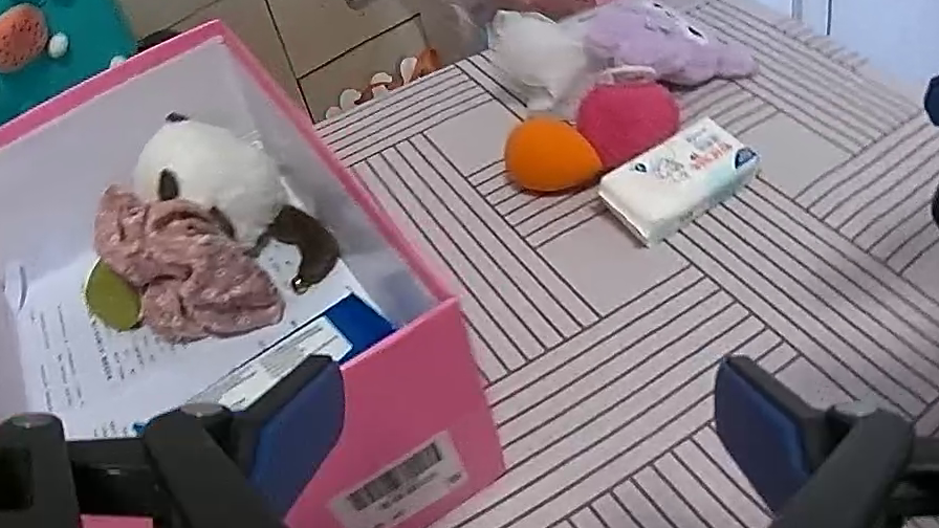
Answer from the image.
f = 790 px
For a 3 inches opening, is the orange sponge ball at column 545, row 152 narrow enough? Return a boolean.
True
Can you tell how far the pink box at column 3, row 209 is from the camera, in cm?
The depth is 40 centimeters.
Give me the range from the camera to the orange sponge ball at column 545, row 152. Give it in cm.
Maybe 42 centimeters.
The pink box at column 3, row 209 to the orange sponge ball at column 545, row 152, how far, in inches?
My estimate is 13 inches.
